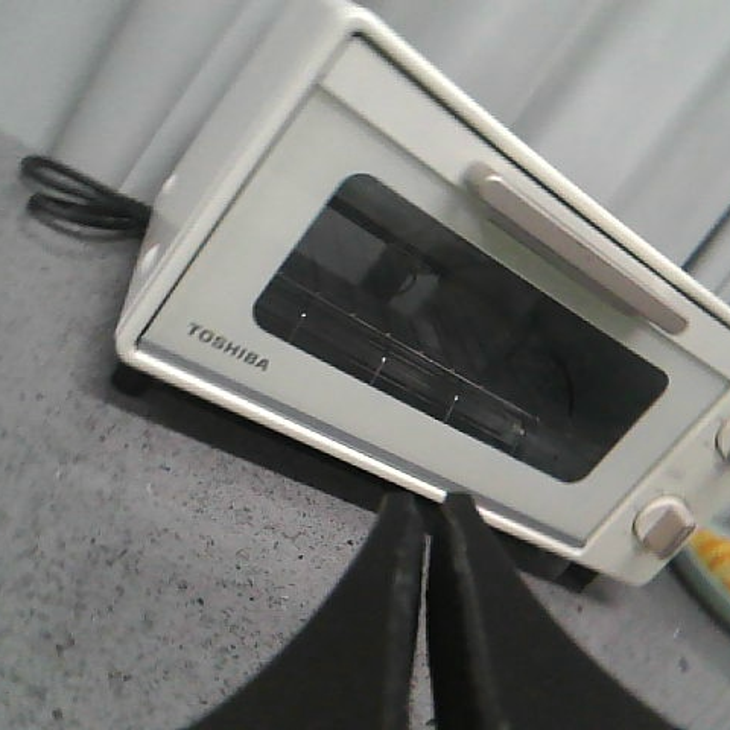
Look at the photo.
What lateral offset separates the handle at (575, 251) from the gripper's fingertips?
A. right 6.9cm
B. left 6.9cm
A. right 6.9cm
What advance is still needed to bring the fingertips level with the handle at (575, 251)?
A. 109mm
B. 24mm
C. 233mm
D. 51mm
C. 233mm
